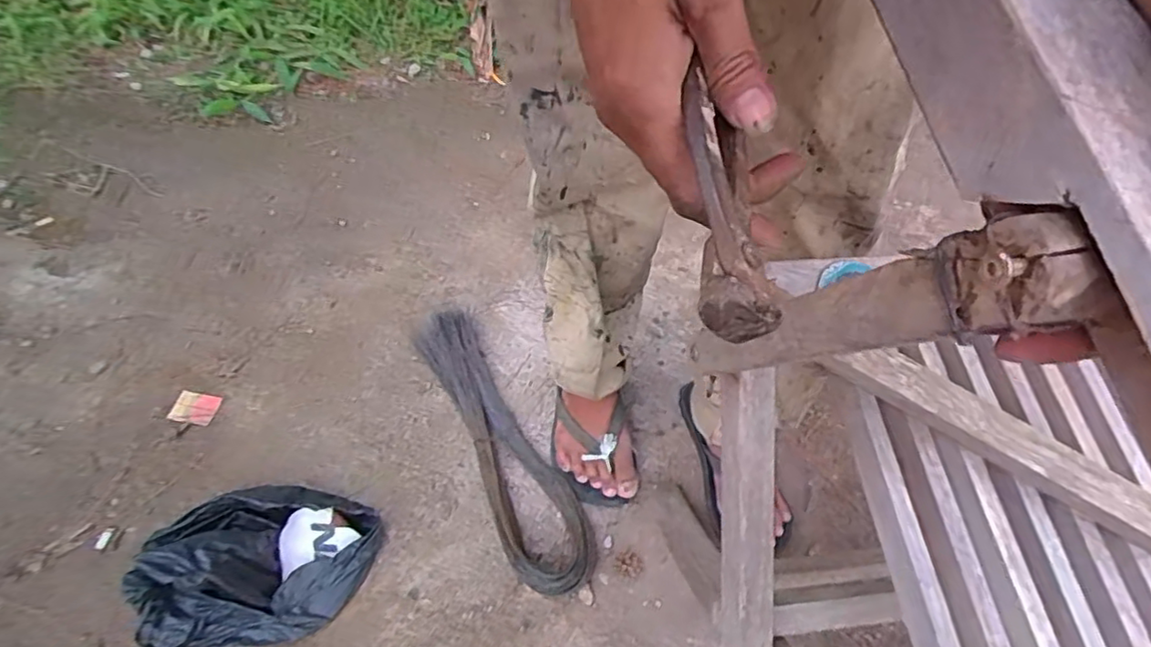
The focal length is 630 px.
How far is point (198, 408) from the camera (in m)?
0.89
